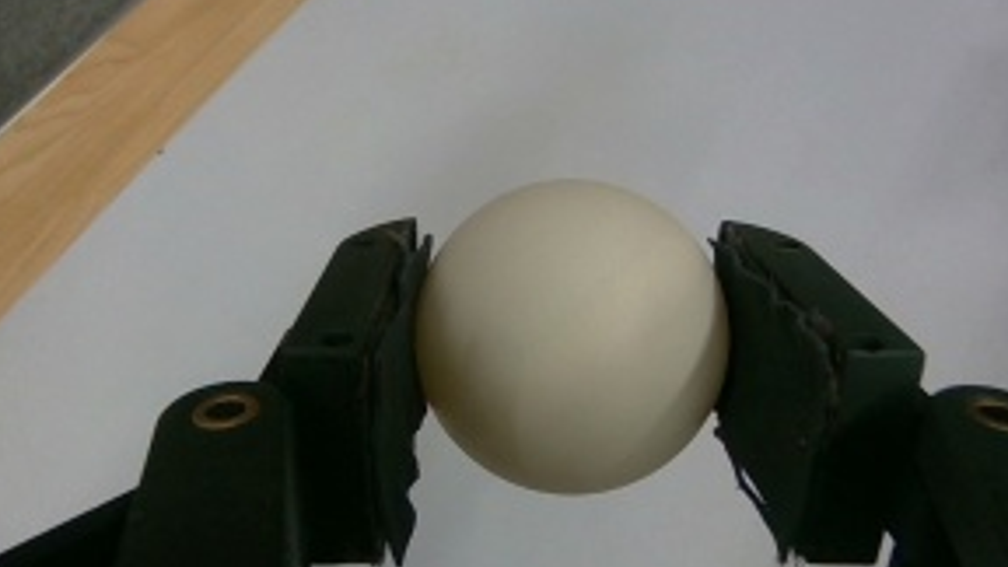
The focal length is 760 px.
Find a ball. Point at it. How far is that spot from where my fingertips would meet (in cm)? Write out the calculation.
Where the fingertips would meet: at (562, 310), depth ≈ 11.4 cm
Ball: at (572, 320), depth ≈ 8.7 cm
Forward = object depth − fingertip depth = 8.7 − 11.4 = -2.7 cm
Right of the fingertips ≈ -0.1 cm
Down from the fingertips ≈ -0.1 cm
Distance = √(forward² + right² + down²) = √((-2.7)² + (-0.1)² + (-0.1)²) = 2.7 cm
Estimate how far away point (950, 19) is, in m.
0.36
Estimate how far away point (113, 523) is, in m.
0.07
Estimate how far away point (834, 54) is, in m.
0.35
